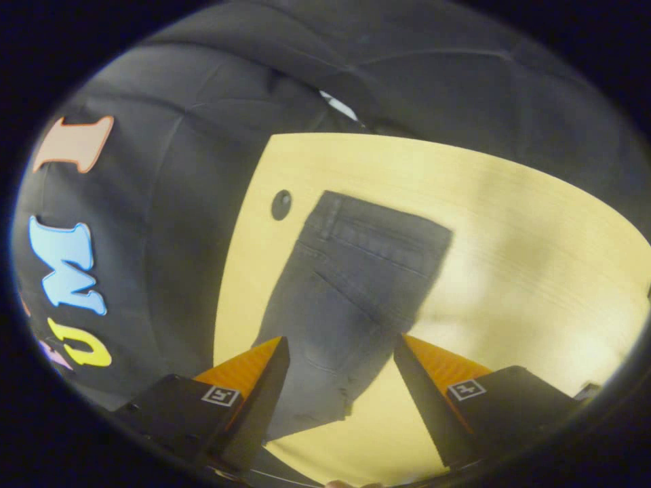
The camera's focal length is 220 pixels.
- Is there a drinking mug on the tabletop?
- No, there isn't.
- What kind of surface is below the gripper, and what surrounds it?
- It is a pale yellow, wood-like tabletop surrounded by dark fabric.
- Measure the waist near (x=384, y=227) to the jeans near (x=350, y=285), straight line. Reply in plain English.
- It comes to 2.9 inches.
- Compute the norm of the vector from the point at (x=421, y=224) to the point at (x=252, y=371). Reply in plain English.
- Estimated: 7.0 inches.
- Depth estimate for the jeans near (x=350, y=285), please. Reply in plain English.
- 8.5 inches, roughly.
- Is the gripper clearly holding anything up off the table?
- No, nothing.
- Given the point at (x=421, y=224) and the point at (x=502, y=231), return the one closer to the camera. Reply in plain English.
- The point at (x=502, y=231) is closer.
